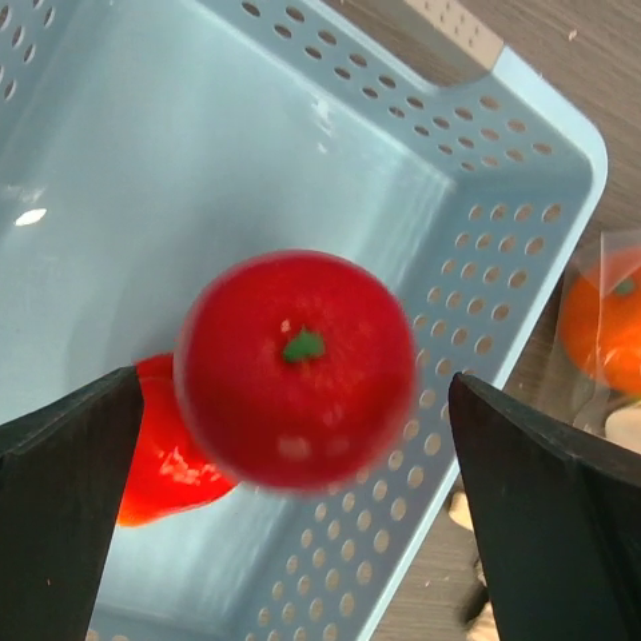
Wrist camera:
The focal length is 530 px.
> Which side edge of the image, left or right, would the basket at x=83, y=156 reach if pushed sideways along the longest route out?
right
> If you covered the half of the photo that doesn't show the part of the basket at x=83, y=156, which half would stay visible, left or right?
left
